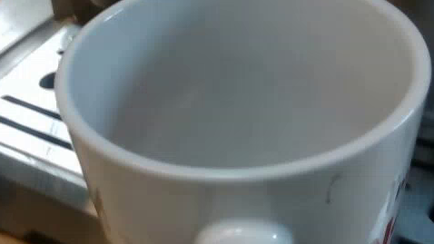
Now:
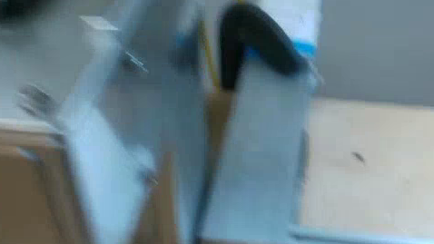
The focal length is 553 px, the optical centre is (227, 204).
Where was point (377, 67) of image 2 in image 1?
out of view
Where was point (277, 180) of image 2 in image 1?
out of view
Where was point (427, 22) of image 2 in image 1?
out of view
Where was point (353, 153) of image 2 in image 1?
out of view
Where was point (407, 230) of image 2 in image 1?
out of view
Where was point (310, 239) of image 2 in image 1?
out of view
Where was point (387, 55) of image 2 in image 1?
out of view
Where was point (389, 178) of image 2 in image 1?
out of view
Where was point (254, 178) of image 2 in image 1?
out of view
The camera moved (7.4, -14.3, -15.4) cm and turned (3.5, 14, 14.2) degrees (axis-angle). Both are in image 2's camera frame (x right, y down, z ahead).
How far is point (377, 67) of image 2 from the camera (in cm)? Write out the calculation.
In image 1: out of view, so can't triangulate
Estimated depth ≈ 115.0 cm
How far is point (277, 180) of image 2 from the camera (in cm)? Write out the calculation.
In image 1: out of view, so can't triangulate
Estimated depth ≈ 54.9 cm
